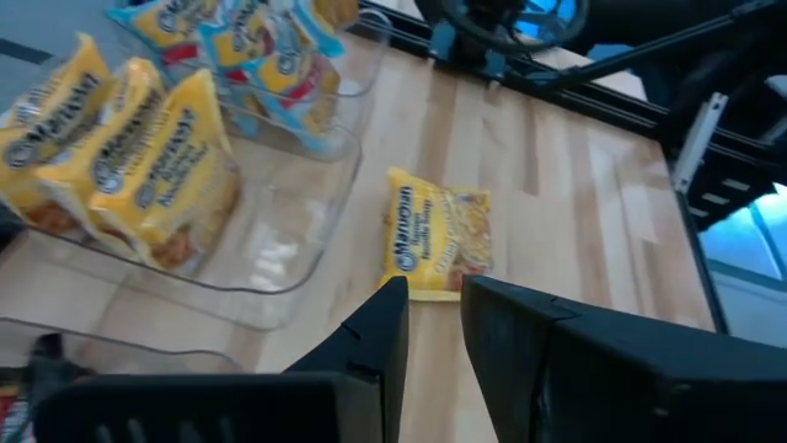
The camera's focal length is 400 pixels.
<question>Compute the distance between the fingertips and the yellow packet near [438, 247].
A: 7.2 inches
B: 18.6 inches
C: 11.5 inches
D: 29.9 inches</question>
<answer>C</answer>
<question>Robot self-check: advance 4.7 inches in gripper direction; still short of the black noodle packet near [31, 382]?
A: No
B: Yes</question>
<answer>A</answer>
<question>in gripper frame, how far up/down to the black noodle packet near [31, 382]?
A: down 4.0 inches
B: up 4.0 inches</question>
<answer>A</answer>
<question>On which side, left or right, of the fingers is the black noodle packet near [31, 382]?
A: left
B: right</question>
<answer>A</answer>
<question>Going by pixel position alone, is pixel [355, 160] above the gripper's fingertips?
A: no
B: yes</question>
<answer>B</answer>
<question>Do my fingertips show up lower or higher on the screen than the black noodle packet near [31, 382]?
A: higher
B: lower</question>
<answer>A</answer>
